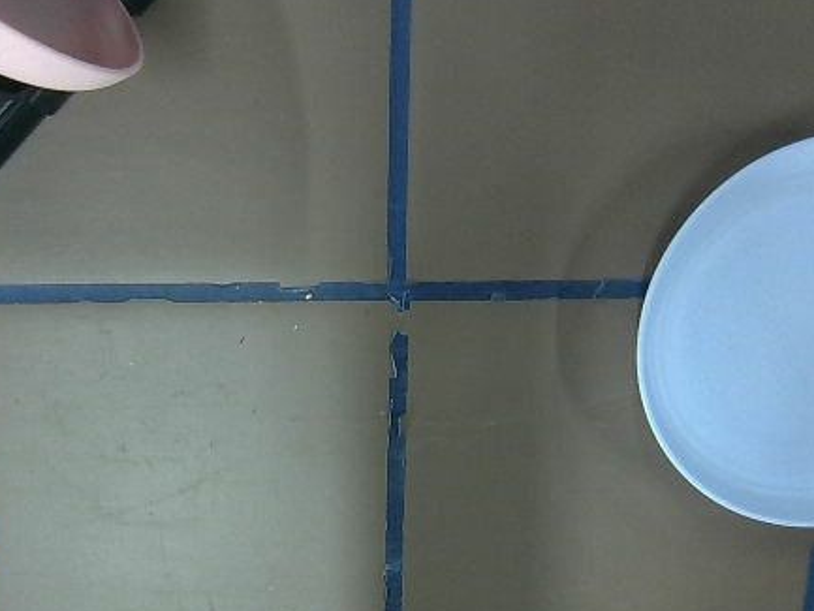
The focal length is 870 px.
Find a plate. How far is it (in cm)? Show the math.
Location: (762, 307)
Edges: (759, 160), (759, 519)
Size in pixels = 519 − 160 = 359 px
Real size ≈ 18.8 cm
Distance from the camera = focal length × real size / size in pixels = 870 × 18.8 / 359 = 45.6 cm
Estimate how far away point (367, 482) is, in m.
0.490
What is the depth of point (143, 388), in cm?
48.0
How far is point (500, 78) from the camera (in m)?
0.439
